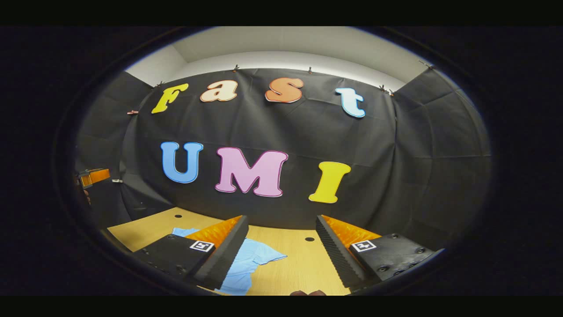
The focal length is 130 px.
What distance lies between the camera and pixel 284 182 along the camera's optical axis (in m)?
0.710

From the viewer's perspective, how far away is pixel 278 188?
711mm

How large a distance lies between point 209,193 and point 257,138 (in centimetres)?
48.2

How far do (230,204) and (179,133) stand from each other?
24.76 inches

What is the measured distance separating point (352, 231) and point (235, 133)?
0.721m

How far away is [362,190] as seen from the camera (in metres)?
0.709

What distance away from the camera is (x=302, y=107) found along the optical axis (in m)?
0.640

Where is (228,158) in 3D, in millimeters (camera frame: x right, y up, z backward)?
(-291, 67, -685)

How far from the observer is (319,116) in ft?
2.124

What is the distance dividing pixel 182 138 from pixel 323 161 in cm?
87.1

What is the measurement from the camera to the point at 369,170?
2.239 feet

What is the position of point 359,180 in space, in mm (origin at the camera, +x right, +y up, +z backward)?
(464, -76, -697)

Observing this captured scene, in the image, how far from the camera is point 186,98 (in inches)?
23.83

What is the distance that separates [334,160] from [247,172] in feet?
1.571

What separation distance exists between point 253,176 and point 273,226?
40.2 cm

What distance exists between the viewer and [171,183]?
24.70 inches

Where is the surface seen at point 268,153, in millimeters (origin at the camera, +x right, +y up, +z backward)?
(-66, 91, -679)

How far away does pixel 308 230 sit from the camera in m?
0.815
